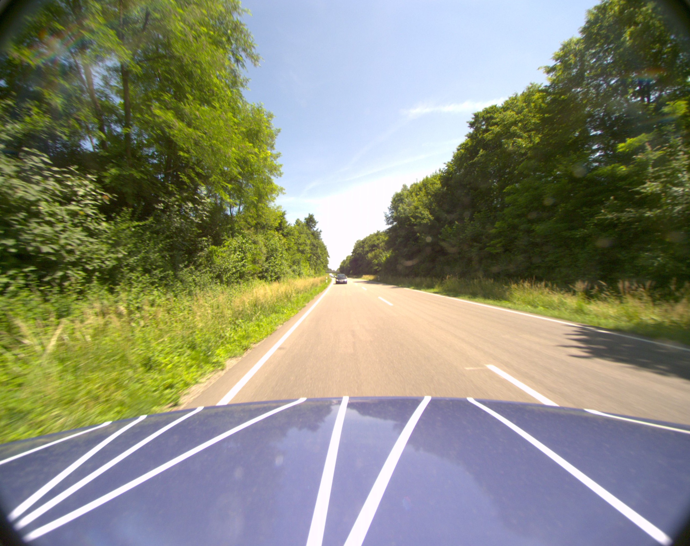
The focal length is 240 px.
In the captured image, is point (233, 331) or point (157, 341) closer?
point (157, 341)

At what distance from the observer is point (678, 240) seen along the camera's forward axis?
359 inches

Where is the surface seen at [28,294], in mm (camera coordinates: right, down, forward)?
(-6426, 375, 4896)

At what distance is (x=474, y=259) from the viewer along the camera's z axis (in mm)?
24249

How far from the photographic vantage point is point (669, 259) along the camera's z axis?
8.78 m

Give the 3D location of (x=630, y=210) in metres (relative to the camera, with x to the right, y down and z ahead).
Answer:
(11.85, -2.70, 10.09)

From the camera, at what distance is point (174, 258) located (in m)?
8.89

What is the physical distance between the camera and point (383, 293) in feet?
63.4

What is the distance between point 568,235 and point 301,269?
103 ft

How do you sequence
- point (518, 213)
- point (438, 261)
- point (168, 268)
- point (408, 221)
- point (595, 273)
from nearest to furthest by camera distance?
point (168, 268)
point (595, 273)
point (518, 213)
point (438, 261)
point (408, 221)

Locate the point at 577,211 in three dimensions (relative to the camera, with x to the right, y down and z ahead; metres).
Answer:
(12.17, -3.37, 12.76)

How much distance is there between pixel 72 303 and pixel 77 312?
245 mm

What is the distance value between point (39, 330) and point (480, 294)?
16503mm

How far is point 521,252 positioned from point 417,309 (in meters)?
11.1

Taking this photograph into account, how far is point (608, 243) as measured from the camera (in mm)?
10720

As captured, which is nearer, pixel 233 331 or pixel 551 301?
pixel 233 331

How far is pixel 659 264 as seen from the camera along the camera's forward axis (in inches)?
333

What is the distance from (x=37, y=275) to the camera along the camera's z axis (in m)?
4.79

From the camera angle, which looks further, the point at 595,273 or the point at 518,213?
the point at 518,213

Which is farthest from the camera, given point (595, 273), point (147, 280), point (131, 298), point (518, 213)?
point (518, 213)

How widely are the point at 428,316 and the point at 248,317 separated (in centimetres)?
634

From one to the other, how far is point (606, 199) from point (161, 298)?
18796mm

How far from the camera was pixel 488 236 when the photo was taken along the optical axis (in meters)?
21.1
